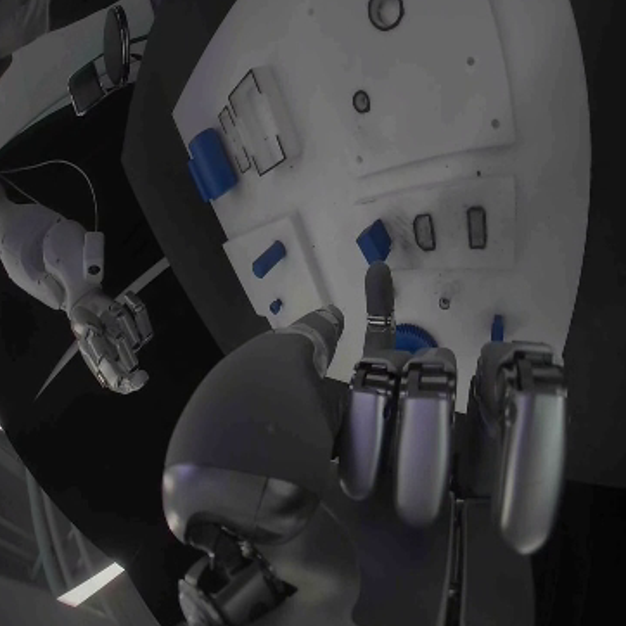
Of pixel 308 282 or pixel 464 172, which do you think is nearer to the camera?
pixel 464 172

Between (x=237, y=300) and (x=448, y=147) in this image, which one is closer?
(x=448, y=147)

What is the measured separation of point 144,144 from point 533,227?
0.556m

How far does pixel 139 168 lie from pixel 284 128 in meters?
0.449

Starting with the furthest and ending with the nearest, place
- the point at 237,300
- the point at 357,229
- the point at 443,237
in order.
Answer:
the point at 237,300 → the point at 357,229 → the point at 443,237

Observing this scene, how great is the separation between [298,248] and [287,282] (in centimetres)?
5.2

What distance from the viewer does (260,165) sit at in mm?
196

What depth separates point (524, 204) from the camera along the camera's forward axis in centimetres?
10.4

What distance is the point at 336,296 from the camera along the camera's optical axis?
0.265 metres

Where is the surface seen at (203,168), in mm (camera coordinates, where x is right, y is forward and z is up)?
(-119, 224, 124)

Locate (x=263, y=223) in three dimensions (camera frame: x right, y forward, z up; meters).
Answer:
(-0.056, 0.261, 0.081)

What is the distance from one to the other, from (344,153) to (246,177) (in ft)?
0.414

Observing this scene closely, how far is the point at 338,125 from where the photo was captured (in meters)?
0.156

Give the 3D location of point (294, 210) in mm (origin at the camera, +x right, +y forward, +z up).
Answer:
(-19, 230, 83)

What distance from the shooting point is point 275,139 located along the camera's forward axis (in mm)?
173

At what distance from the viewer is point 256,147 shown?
0.189m

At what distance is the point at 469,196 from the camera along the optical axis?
120 millimetres

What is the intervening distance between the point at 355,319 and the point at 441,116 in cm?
18.8

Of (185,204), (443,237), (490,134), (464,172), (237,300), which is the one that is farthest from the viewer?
(237,300)

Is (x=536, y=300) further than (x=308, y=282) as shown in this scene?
No

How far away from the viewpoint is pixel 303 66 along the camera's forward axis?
14.1cm

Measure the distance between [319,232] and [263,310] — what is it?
0.542ft

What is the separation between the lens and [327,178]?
0.618ft
